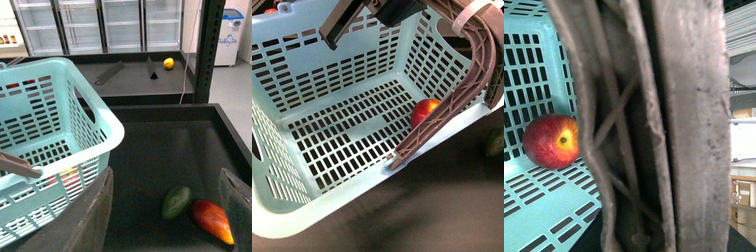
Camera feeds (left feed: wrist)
Which way should the end effector shift to line up with the basket at (84, 121), left or right?
left

What is the forward (approach-axis) distance from the jaw tips to the basket at (84, 121)?
0.279 meters

